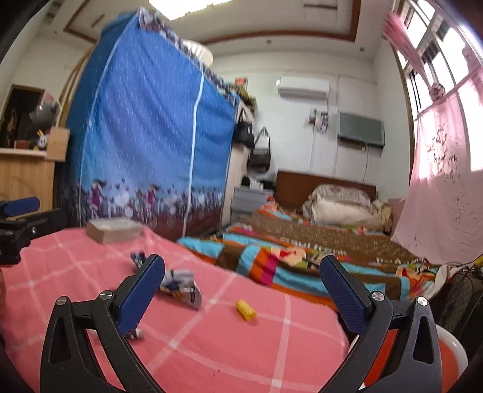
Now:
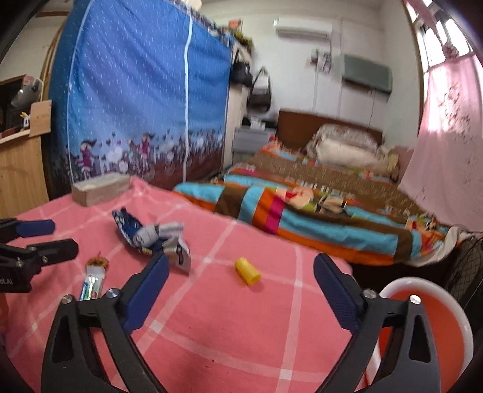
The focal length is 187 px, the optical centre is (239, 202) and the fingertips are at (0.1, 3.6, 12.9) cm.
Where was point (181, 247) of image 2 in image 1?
[194, 287]
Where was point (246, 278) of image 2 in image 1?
[244, 314]
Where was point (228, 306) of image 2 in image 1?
[230, 334]
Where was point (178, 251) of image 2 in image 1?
[191, 292]
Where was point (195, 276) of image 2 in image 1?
[204, 311]
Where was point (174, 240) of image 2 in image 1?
[188, 283]
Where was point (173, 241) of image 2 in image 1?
[187, 284]
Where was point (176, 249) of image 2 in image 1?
[189, 290]
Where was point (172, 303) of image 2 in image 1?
[186, 329]
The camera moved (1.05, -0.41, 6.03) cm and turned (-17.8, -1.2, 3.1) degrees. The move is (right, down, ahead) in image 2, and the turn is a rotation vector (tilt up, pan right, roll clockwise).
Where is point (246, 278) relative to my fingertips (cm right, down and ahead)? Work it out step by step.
In image 1: (244, 314)
Lens distortion: too large to triangulate
Depth by eye ≈ 17.6 cm
Right of the camera ≈ 0.7 cm
Down from the camera ≈ 7.6 cm
From the fingertips = (right, down, depth) − fingertips = (0.7, 7.6, 17.6) − (0.1, 3.6, 12.9) = (0.6, 4.0, 4.7) cm
Would closing now pinch that exact spot? no
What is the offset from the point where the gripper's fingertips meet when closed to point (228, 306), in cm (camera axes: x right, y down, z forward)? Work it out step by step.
In image 1: (230, 334)
Lens distortion: too large to triangulate
Depth by eye ≈ 14.8 cm
Right of the camera ≈ -0.9 cm
Down from the camera ≈ 9.3 cm
From the fingertips = (right, down, depth) − fingertips = (-0.9, 9.3, 14.8) − (0.1, 3.6, 12.9) = (-1.0, 5.7, 1.9) cm
Would closing now pinch that exact spot? no
